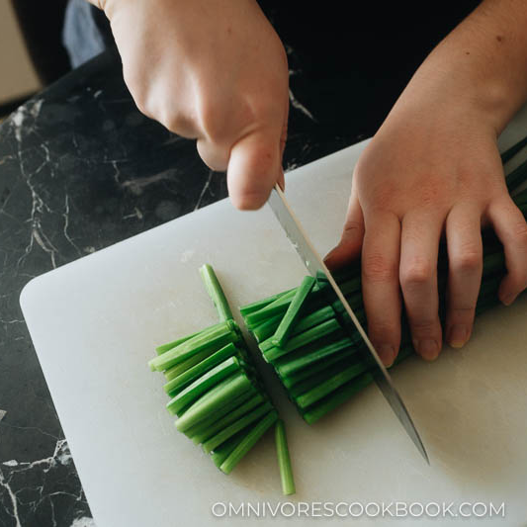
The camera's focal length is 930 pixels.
the chopped chive piece at [195, 346] z distance from camera: 21.8 in.
the chopped chive piece at [195, 346] longest visible dimension: 2.1 in.
